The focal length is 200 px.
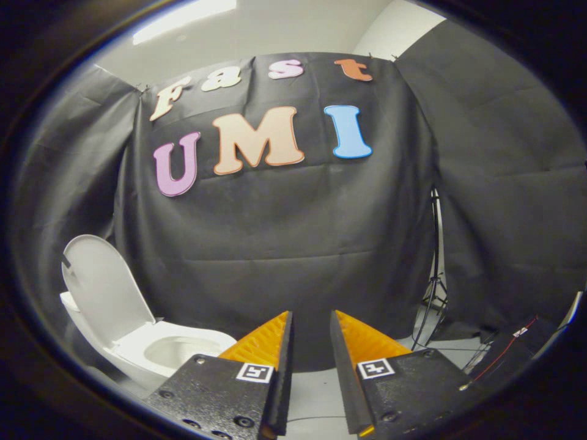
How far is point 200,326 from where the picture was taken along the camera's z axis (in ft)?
2.51

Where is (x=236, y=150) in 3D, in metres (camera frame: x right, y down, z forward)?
(-0.231, -0.319, 0.719)

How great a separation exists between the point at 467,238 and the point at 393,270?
1.454 feet

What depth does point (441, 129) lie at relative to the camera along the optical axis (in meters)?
0.64

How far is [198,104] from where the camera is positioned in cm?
71.3

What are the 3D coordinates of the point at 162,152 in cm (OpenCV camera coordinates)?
(-64.3, -37.4, 73.9)

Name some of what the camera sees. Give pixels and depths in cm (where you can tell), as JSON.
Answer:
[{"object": "white toilet", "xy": [161, 351]}, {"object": "red cable", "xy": [498, 357]}, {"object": "thin black tripod stand", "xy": [435, 275], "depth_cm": 85.0}]

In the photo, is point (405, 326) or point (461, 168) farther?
point (405, 326)

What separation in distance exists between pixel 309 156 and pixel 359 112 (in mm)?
340

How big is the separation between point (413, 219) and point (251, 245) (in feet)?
2.27

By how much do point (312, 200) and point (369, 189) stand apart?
0.22 meters

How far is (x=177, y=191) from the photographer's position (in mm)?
741

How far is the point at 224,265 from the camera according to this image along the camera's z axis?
2.419 feet

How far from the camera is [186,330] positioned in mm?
509

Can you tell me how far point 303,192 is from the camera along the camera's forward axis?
28.15 inches

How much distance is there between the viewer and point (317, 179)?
714mm
